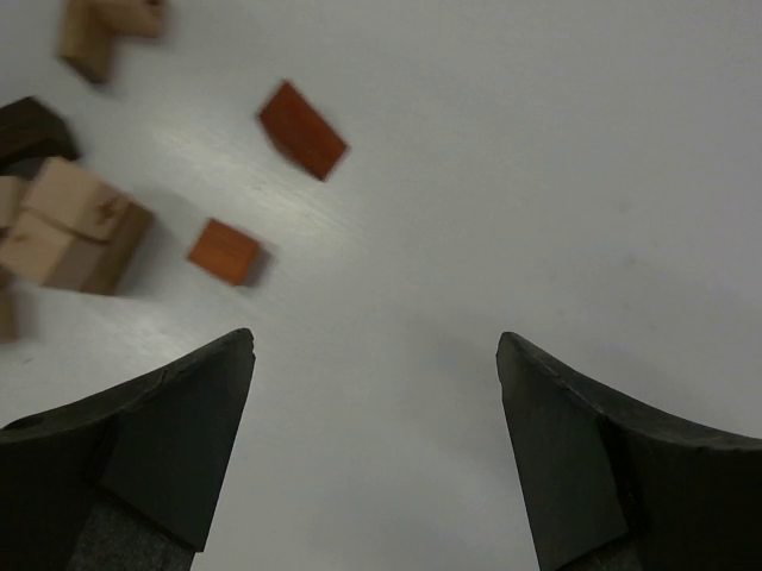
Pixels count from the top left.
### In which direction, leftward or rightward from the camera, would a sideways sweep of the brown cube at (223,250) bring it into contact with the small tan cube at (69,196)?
leftward

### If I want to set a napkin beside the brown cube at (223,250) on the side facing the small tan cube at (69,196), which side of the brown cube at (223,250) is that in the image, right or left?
left

